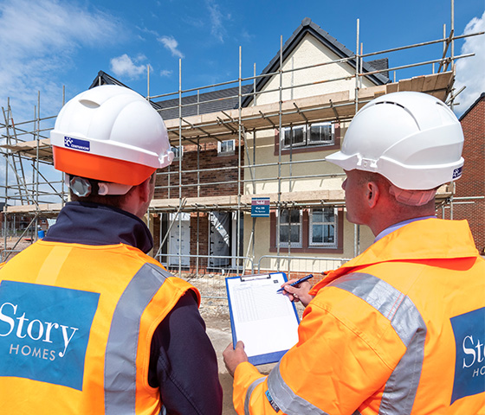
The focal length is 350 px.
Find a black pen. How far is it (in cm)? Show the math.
Location: (298, 282)
Edge pixels: (276, 291), (313, 274)
Apparent span = sqrt((313 - 276)^2 + (291 - 274)^2) = 41 px
True span ≈ 11.0 cm
Depth = focal length * true span / apparent span = 350 * 11.0 / 41 = 93.9 cm
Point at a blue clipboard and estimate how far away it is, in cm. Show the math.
Location: (262, 316)
Edge pixels: (248, 275), (276, 361)
Apparent span = sqrt((276 - 248)^2 + (361 - 275)^2) = 90 px
True span ≈ 25.9 cm
Depth = focal length * true span / apparent span = 350 * 25.9 / 90 = 100.7 cm
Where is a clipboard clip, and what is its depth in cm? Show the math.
Location: (255, 277)
Edge pixels: (240, 277), (270, 276)
Apparent span = sqrt((270 - 240)^2 + (277 - 276)^2) = 30 px
True span ≈ 9.4 cm
Depth = focal length * true span / apparent span = 350 * 9.4 / 30 = 109.7 cm
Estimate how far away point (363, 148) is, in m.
0.626
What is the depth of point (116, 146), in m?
0.588
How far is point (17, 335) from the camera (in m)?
0.526
